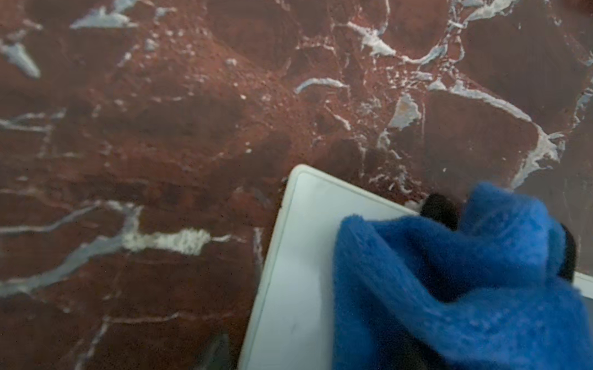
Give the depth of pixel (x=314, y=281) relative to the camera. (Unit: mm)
114 mm

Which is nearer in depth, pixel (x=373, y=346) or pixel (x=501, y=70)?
Pixel (x=373, y=346)

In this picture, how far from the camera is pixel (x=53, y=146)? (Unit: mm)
90 mm

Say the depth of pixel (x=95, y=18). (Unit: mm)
91 mm

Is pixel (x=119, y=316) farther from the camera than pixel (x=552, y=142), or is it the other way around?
Pixel (x=552, y=142)

